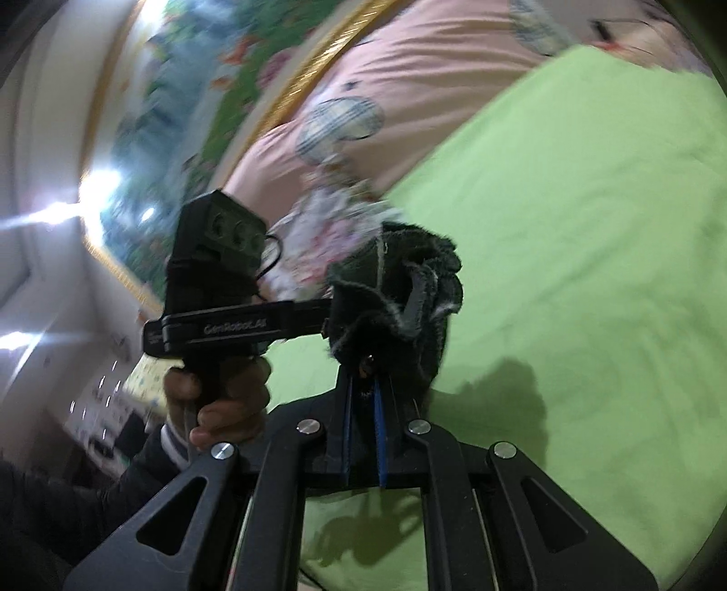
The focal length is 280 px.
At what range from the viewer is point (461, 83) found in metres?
0.443

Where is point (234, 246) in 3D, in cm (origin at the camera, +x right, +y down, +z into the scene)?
(-8.3, -3.5, 16.8)

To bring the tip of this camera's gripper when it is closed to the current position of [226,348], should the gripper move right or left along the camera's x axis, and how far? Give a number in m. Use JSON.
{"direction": "left", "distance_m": 0.090}

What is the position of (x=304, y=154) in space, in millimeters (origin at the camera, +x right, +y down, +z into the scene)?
(-137, -352, 604)

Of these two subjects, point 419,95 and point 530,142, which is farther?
point 419,95

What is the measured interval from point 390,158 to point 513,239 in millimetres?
421

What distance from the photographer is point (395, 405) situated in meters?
0.087

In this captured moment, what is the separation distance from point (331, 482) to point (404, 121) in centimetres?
64.7

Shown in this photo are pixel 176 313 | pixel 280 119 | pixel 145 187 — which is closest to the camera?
pixel 176 313

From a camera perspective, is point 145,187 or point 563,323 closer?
point 563,323

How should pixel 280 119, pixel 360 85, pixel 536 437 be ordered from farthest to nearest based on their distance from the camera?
pixel 280 119
pixel 360 85
pixel 536 437

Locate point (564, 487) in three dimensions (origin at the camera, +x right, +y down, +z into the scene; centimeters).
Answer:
(10.2, 9.4, 8.7)

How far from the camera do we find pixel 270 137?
2.173 feet

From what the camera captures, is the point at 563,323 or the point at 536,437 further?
the point at 563,323

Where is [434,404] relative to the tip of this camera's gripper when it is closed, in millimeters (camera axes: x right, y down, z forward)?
(58, 48, 79)

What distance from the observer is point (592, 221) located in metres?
0.168

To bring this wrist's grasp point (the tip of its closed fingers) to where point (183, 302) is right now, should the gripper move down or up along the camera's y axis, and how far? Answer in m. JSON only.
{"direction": "up", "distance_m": 0.035}

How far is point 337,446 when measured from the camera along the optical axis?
71mm

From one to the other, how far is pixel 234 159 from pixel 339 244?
2.023 feet

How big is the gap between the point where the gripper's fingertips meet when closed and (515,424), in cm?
10.2

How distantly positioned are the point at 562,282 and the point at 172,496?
0.804 ft

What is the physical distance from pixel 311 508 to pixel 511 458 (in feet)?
0.909

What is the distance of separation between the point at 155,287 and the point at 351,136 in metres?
1.513

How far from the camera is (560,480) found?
0.091m

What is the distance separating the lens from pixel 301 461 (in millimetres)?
64

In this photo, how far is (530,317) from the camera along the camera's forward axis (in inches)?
7.25

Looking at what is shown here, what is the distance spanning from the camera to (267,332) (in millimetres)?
146
